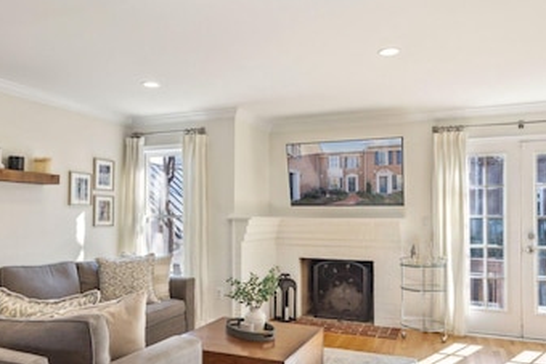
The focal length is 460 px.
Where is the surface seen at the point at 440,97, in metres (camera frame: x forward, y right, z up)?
(4.52, 1.60, 0.81)

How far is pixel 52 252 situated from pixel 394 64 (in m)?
3.50

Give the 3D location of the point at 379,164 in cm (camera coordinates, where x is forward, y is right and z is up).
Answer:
(530, 120, 19)

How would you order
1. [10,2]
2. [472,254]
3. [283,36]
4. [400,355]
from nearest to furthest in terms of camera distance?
[10,2], [283,36], [400,355], [472,254]

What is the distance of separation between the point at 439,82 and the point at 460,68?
0.39m

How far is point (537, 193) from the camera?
487 cm

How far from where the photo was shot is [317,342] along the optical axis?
351 centimetres

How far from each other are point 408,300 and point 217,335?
104 inches

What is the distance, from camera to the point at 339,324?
524 cm

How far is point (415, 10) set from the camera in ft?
8.50

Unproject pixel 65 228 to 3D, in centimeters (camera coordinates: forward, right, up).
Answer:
(445, -209, -47)

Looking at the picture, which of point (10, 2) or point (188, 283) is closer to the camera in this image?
point (10, 2)

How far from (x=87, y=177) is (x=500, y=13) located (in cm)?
393

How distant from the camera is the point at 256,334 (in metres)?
3.20

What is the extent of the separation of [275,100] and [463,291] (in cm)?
280

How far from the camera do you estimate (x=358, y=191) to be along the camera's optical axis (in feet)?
17.7

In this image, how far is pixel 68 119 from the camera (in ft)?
14.9

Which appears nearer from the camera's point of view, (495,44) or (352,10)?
(352,10)

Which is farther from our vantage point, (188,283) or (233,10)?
(188,283)

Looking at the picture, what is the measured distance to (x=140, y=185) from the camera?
5.26 metres

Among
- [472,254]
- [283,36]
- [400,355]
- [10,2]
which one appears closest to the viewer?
[10,2]

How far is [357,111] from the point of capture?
17.0 feet

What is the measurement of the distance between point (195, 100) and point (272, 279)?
2.05 m
